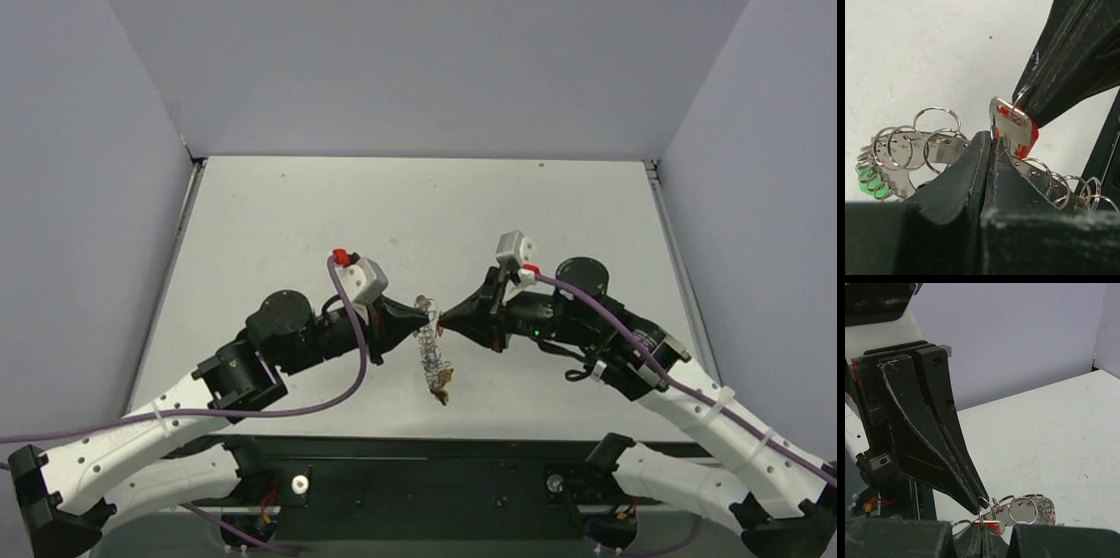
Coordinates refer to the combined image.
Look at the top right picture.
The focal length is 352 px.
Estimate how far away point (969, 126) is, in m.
0.498
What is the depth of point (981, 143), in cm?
13.1
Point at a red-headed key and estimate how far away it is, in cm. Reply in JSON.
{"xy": [1016, 126], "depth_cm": 15.6}
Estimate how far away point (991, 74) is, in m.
0.563
